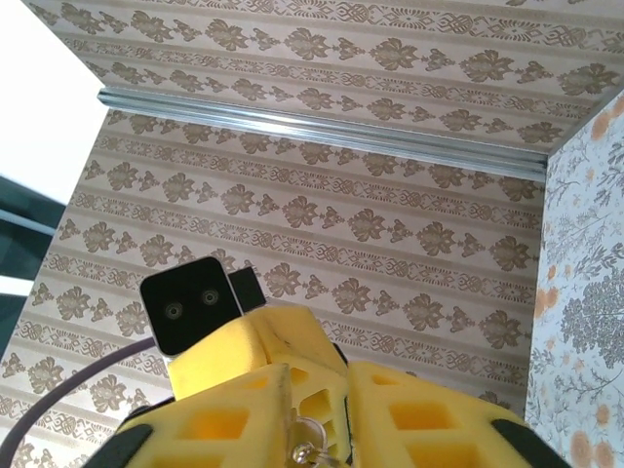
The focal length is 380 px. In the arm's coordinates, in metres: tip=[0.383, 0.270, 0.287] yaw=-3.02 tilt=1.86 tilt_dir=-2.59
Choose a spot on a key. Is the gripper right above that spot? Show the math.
Key: pixel (308, 441)
Going straight down, the gripper lands at: (319, 378)
Gap right in the image ~ -0.010 m
Gap up in the image ~ 0.020 m, after correcting for the viewing angle (in raw pixels, the point is below the landing spot)
Image right, in the arm's axes = (cos(yaw), sin(yaw)) = (cos(-3.02), sin(-3.02)) = (-0.993, -0.121)
Image up, in the arm's axes = (-sin(yaw), cos(yaw)) = (0.121, -0.993)
Move = gap right * image right + gap up * image up = -0.010 * (-0.993, -0.121) + 0.020 * (0.121, -0.993) = (0.012, -0.019) m
New position = tip + move = (0.383, 0.270) + (0.012, -0.019) = (0.395, 0.251) m
Length of the move = sqrt(0.012**2 + (-0.019)**2) = 0.022 m
Lined up (within 0.02 m)? 0.022 >= 0.02, so no
